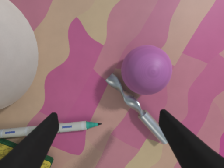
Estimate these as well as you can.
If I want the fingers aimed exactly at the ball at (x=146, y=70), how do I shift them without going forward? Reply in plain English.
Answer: Shift 0.026 m to the right and 0.033 m up.
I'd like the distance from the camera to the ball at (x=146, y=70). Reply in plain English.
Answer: It's 0.096 m away.
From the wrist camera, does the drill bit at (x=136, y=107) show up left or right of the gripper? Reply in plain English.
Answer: Looks like right.
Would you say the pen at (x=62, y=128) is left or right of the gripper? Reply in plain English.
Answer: That's left.
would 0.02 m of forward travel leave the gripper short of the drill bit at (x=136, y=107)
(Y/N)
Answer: Y
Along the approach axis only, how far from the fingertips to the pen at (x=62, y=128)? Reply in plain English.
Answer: About 0.026 m along the axis.
